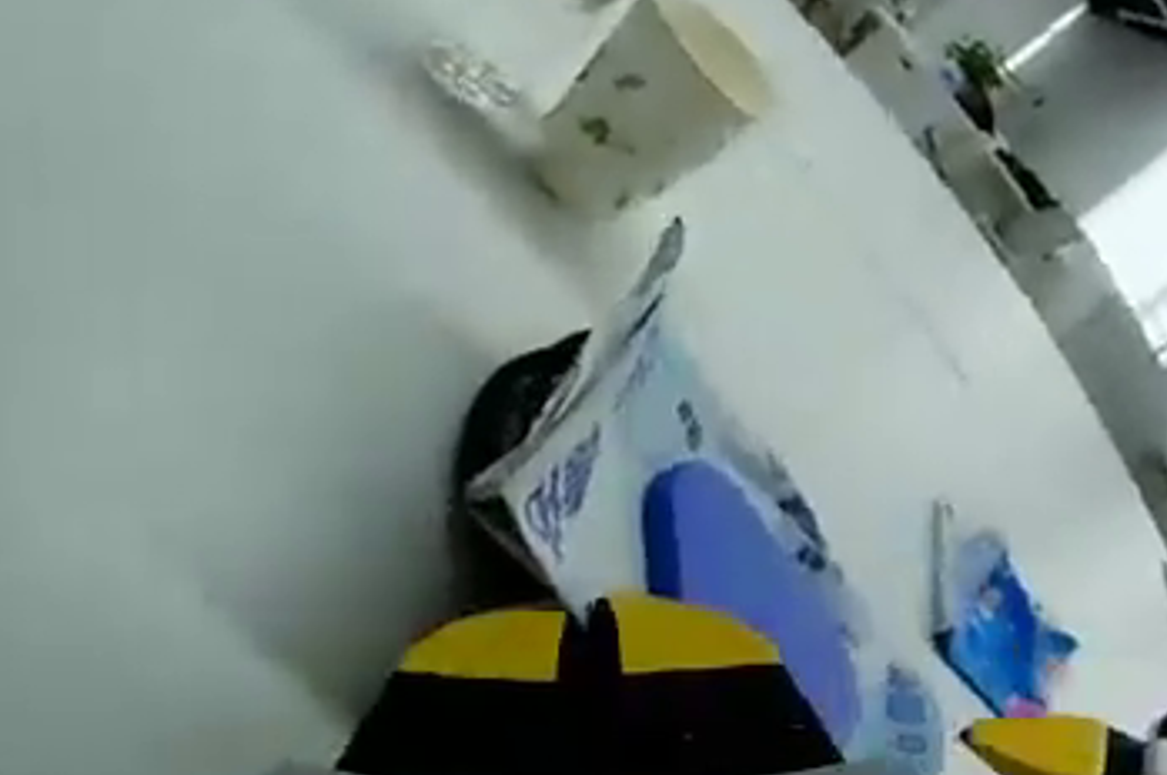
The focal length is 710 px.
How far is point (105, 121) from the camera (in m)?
0.157
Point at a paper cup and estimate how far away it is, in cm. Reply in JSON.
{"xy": [673, 88], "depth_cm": 22.6}
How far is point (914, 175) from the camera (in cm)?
84.4
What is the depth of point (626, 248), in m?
0.288
